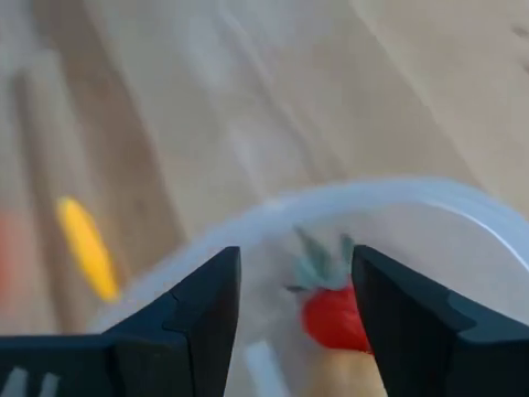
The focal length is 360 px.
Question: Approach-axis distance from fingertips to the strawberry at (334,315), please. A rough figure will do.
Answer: Approx. 1 in.

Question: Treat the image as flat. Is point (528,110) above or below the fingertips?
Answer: Above.

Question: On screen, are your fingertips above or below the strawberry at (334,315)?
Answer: Above.

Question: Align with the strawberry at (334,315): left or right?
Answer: Right.

